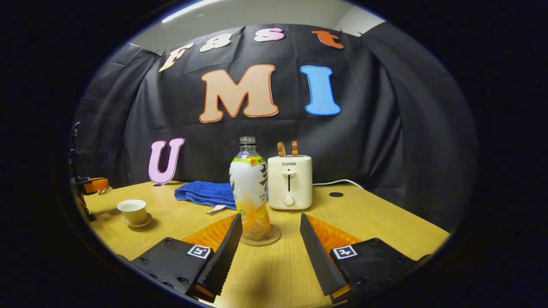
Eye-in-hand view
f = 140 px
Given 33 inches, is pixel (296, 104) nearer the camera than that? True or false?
true

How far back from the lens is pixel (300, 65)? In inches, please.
Estimated at 20.0 inches.

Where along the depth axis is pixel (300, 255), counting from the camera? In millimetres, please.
About 162 millimetres from the camera.

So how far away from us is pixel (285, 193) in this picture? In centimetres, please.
It's about 35.1 centimetres away.

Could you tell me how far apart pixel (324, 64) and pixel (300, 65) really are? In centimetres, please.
Around 12.8 centimetres, point to point.

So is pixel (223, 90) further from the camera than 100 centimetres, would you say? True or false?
false

